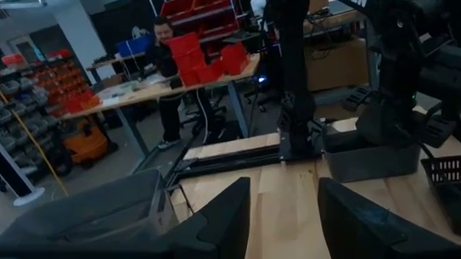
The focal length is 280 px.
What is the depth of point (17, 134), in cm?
318.6
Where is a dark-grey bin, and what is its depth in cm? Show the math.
Position in the image: (378, 162)
Opposite edges: (325, 157), (418, 157)
Size in pixels = 418 - 325 = 93 px
True size ~ 18.4 cm
Depth = focal length * true size / size in pixels = 280 * 18.4 / 93 = 55.4 cm
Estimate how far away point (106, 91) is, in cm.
307.0
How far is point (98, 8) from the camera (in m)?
4.44
